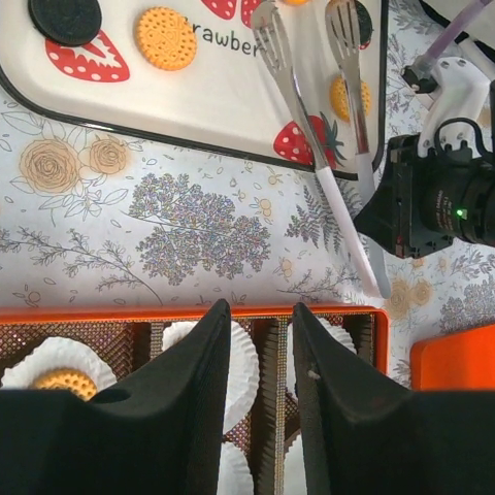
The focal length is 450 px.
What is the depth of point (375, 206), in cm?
41.2
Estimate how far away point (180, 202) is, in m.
0.364
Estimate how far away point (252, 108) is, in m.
0.397
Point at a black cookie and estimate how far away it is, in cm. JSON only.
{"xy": [68, 28], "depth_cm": 30.9}
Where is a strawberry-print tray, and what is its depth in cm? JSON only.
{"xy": [207, 107], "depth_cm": 37.4}
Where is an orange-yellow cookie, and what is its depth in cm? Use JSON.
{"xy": [165, 33], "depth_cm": 35.0}
